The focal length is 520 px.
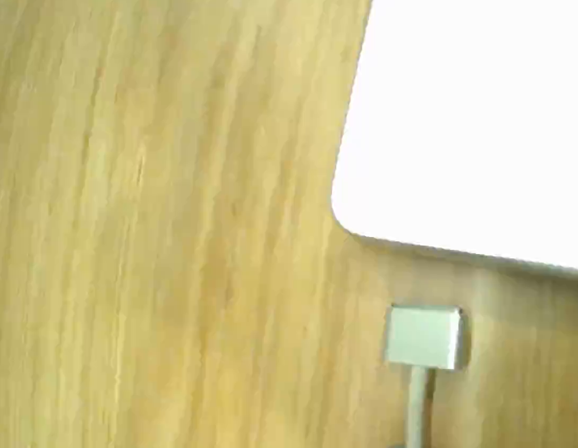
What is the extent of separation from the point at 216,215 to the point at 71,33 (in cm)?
8.5

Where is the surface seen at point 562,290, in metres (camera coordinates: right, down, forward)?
(0.061, 0.013, 0.107)

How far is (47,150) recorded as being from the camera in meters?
0.17

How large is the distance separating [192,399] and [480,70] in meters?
0.11

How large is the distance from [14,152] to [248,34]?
85 mm

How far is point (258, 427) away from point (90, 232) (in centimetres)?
7.5

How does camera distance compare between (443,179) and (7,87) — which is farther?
(7,87)

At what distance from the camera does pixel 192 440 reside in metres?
0.13

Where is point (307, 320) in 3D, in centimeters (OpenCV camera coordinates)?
(0.3, 2.3, 12.9)

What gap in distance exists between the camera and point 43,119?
0.17 meters

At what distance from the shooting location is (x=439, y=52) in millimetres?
113

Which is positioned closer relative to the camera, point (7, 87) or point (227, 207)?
point (227, 207)

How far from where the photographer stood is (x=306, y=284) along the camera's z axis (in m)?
0.13

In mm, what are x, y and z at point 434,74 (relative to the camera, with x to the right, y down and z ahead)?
(30, -33, 112)

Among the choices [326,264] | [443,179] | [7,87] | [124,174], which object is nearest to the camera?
[443,179]

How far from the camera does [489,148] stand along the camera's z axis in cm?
10.5

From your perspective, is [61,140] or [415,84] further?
[61,140]

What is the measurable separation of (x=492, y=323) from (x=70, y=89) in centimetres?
14.4

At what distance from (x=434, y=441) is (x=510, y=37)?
0.09m

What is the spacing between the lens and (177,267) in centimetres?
14.6

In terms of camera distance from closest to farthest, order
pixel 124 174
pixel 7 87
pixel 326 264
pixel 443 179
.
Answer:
pixel 443 179 → pixel 326 264 → pixel 124 174 → pixel 7 87

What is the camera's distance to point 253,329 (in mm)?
134

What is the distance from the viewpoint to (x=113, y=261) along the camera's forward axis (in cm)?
15.4
